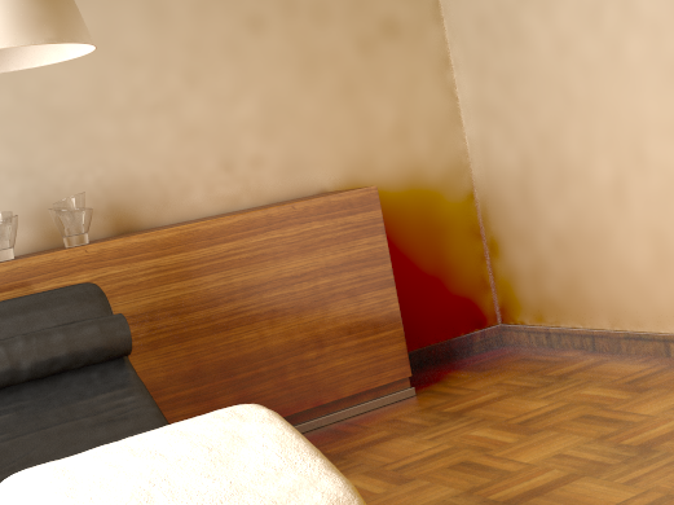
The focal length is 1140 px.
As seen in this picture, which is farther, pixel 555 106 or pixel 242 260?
pixel 555 106

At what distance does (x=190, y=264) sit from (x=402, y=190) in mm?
1317

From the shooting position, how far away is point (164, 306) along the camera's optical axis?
173 inches

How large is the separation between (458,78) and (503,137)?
428 mm

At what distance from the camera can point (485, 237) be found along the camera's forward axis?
5.59m

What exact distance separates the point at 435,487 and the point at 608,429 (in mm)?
640

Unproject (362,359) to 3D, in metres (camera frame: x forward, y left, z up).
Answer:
(4.78, -0.11, -0.43)

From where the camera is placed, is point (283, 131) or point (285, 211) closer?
point (285, 211)

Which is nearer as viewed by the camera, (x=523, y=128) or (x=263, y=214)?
(x=263, y=214)

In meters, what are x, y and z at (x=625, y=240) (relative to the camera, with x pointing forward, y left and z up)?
(4.70, -1.20, 0.05)

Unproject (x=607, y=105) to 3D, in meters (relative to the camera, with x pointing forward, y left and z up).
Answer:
(4.61, -1.12, 0.60)

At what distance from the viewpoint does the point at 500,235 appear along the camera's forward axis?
5.48m

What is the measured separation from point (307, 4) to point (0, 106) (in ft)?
4.67

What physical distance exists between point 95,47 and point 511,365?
2851 millimetres

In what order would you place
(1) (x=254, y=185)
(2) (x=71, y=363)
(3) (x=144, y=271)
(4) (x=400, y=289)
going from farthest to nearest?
(4) (x=400, y=289) → (1) (x=254, y=185) → (3) (x=144, y=271) → (2) (x=71, y=363)

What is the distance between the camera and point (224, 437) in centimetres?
261

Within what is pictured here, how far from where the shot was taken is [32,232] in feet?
15.2

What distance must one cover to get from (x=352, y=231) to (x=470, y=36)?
1.24 m

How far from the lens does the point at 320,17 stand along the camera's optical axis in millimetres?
5201

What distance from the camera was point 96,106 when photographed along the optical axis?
186 inches

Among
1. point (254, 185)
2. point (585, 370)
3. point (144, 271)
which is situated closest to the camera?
point (144, 271)

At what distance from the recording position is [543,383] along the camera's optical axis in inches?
182

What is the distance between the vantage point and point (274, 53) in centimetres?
510
